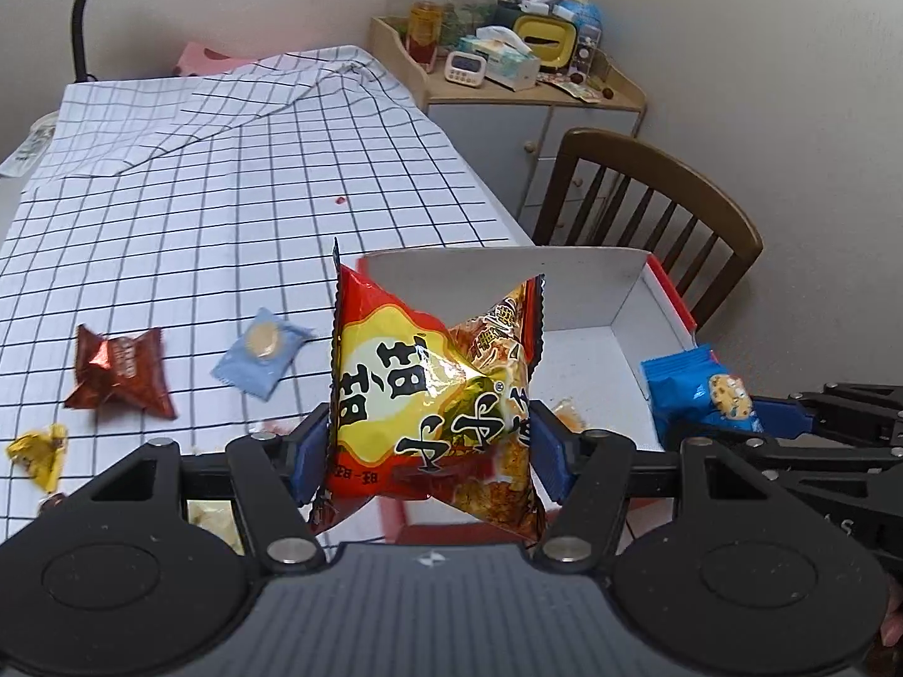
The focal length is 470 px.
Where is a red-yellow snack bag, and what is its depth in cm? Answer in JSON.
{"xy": [429, 404], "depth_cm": 13.1}
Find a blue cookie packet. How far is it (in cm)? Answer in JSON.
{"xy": [691, 387], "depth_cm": 17.7}
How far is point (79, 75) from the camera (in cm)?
62.0
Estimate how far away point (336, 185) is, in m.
0.610
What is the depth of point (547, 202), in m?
0.975
